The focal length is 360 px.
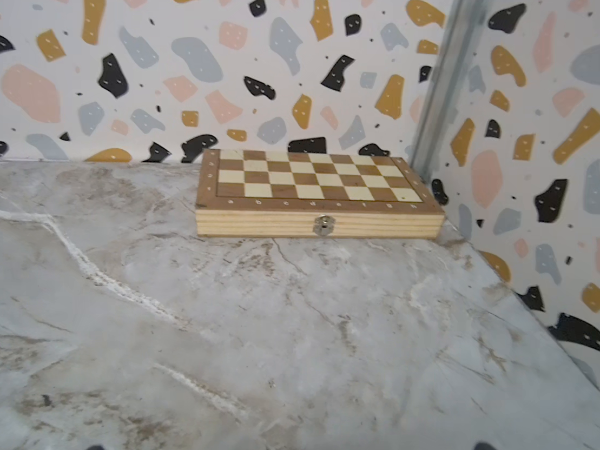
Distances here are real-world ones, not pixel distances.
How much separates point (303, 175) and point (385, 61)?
203mm

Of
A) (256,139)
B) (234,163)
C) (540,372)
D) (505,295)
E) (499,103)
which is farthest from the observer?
(256,139)

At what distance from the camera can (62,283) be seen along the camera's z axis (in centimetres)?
27.2

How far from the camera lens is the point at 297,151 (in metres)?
0.521

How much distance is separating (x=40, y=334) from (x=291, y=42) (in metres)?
0.384

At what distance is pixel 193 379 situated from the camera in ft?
0.719

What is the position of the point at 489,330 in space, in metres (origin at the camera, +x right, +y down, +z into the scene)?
(0.148, 0.078, 0.284)

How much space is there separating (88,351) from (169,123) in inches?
12.30

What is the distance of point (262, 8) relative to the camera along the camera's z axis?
429 mm

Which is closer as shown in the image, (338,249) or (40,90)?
(338,249)

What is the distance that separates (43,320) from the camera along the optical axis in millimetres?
241

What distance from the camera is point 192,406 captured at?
0.206 metres

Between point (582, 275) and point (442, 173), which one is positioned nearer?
point (582, 275)

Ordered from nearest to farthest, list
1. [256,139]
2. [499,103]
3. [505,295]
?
[505,295]
[499,103]
[256,139]

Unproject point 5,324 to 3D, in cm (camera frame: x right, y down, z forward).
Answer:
(-19.9, 6.3, 23.6)

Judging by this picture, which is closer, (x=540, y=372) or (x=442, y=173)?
(x=540, y=372)

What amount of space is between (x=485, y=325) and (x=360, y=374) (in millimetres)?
120

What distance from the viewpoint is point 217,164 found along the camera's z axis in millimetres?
390

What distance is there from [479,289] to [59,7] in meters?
0.492

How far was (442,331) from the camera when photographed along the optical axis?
0.912 ft

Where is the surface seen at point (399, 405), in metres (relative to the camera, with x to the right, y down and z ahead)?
(0.062, 0.106, 0.223)

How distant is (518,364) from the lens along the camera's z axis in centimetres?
26.1

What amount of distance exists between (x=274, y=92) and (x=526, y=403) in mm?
402
